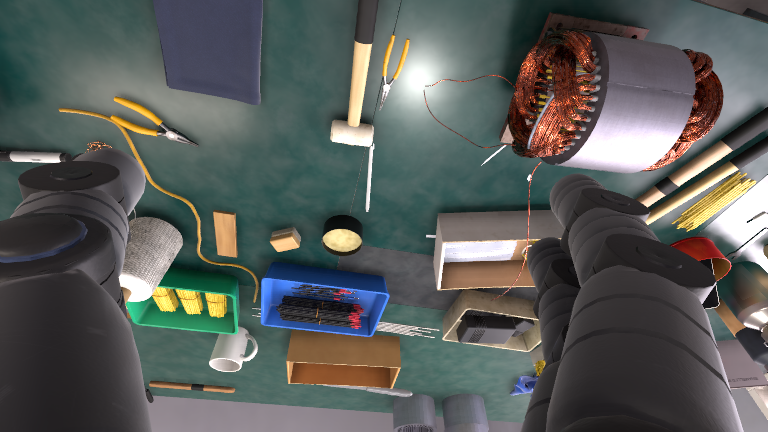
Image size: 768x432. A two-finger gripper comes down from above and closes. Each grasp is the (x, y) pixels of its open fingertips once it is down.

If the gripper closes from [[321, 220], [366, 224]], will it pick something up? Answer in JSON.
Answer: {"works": true}

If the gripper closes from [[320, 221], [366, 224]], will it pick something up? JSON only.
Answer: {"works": true}

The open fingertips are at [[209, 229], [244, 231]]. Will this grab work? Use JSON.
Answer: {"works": true}

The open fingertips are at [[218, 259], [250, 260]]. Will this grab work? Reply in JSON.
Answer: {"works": false, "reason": "misses"}

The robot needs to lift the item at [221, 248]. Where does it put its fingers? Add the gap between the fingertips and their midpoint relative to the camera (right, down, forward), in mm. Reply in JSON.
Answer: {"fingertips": [[211, 231], [242, 235]], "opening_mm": 61, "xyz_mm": [-319, 35, 764]}

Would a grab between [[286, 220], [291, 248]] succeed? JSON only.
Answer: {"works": true}

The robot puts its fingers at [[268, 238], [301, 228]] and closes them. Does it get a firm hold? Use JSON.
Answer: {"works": true}

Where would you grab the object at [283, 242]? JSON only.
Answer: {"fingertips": [[267, 235], [305, 236]]}

